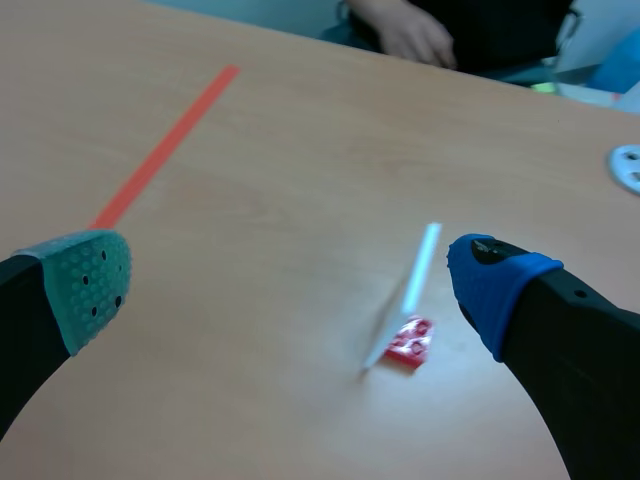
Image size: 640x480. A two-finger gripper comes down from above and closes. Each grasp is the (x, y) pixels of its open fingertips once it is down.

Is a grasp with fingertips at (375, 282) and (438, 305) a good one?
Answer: Yes

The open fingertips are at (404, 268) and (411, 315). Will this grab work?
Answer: No

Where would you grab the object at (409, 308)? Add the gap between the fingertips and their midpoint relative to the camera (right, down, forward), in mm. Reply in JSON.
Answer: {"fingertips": [[383, 282], [432, 300]], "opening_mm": 30, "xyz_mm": [47, 31, 228]}

